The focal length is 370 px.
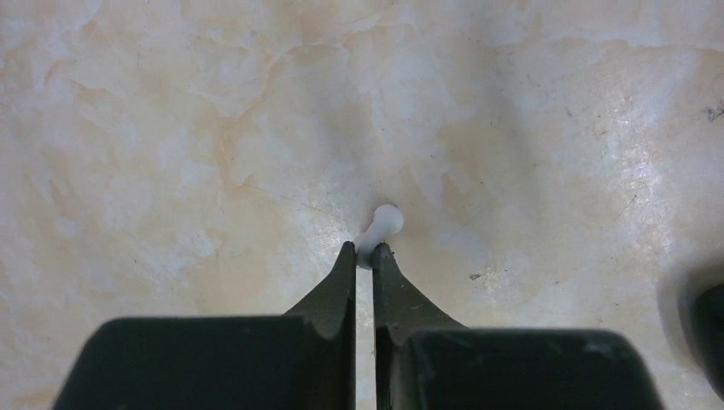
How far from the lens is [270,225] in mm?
173

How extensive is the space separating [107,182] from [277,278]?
102mm

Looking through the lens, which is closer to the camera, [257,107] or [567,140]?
[567,140]

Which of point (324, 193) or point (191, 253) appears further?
point (191, 253)

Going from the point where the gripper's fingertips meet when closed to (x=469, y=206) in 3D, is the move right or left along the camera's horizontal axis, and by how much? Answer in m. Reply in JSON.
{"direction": "right", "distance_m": 0.041}

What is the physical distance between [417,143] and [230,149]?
8.5cm

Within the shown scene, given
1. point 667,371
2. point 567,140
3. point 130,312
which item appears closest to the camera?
point 667,371

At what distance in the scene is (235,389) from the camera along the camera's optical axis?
0.030m

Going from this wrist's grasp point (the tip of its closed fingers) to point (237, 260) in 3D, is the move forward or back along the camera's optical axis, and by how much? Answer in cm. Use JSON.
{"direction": "forward", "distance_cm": 3.4}

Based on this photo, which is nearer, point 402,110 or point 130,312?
point 402,110

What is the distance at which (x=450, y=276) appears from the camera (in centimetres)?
16.0

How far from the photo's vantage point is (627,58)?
12.4 centimetres

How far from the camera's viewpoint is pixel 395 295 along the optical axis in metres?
0.094

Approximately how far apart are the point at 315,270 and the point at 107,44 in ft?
0.460

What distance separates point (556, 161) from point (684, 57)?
0.164 feet

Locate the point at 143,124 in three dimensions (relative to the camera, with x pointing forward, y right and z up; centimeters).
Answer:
(17.3, -10.7, 3.8)

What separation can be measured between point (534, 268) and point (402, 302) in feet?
0.287

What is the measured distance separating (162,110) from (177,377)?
170 mm

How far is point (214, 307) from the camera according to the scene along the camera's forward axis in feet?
0.639

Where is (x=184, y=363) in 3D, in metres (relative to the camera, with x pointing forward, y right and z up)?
(0.031, -0.016, -0.013)

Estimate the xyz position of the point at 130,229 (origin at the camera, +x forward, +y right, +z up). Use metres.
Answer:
(0.193, -0.125, -0.013)

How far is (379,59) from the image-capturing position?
14.2 cm

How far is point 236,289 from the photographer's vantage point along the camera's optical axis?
18.8 cm

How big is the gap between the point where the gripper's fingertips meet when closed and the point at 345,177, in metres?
0.034

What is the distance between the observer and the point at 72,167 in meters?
0.190

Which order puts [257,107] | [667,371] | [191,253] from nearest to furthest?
[667,371] < [257,107] < [191,253]

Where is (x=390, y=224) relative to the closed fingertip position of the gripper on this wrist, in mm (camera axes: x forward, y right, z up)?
(5, 9, 11)
